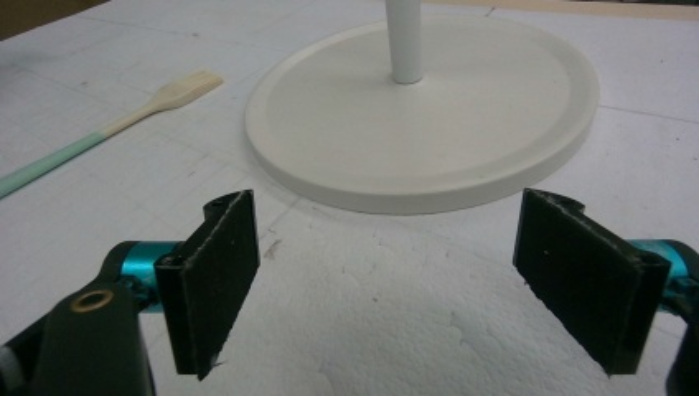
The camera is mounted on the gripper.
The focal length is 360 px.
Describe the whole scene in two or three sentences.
Two black gripper fingers with shiny blue parts reach in from the lower left and lower right over a whitish surface. Beyond them stands a round, pale disc with an upright post rising from it. To the left lies a utensil with a pale wooden end and a mint-green handle.
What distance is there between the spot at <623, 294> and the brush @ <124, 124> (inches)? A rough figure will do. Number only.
12
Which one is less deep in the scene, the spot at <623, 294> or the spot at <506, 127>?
spot at <623, 294>
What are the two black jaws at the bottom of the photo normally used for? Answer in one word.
Gripping
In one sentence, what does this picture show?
It shows an open black gripper above a white surface, facing a round white base with a post, with a wooden-ended utensil with a green handle lying to the left.
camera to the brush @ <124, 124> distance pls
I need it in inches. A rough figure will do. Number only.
10
